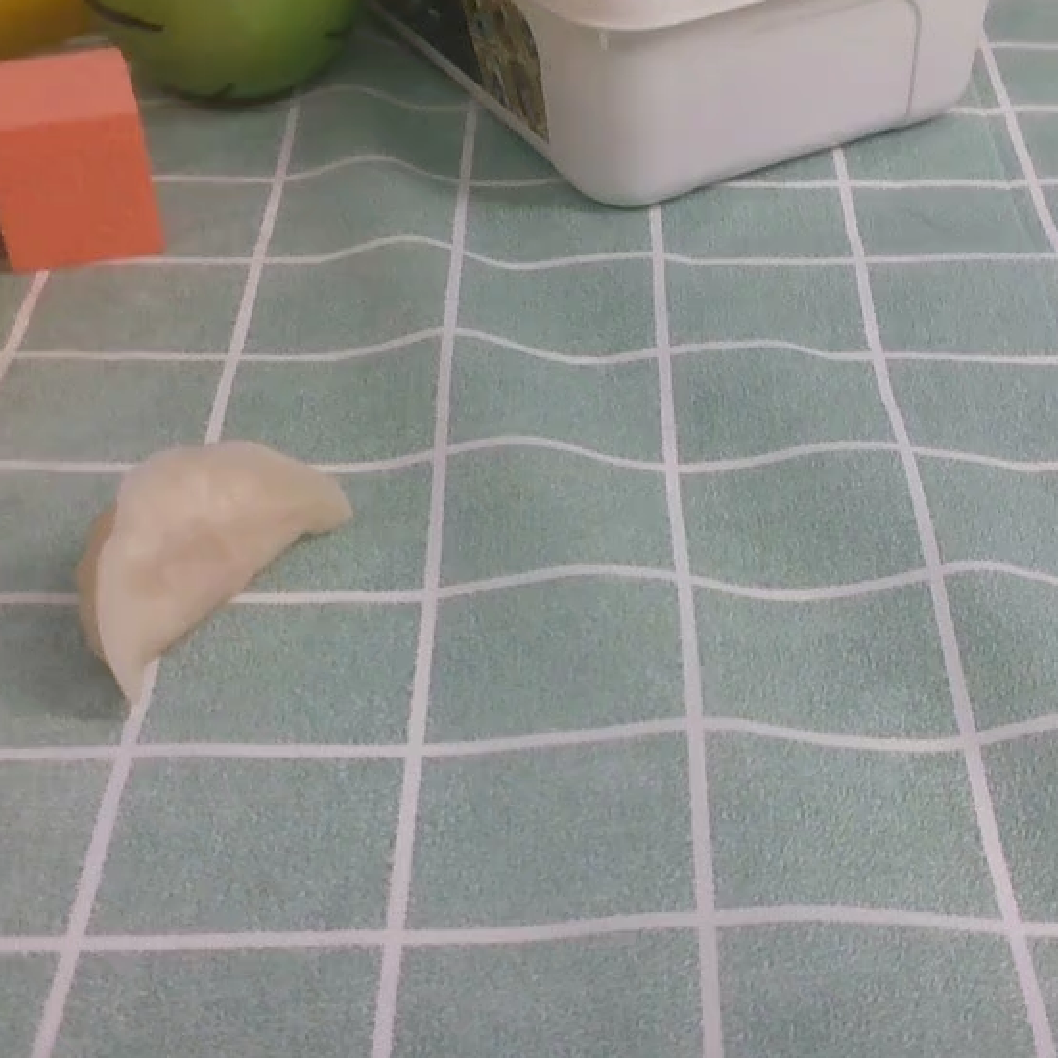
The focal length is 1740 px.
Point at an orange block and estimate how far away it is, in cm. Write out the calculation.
Location: (52, 104)
Opposite edges: (46, 57), (83, 263)
Apparent span = sqrt((83 - 46)^2 + (263 - 57)^2) = 209 px
Actual span ≈ 4.7 cm
Depth = focal length * actual span / apparent span = 1740 * 4.7 / 209 = 39.1 cm
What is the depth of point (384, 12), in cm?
48.8
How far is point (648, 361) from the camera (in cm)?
37.9
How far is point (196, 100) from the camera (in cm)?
46.5
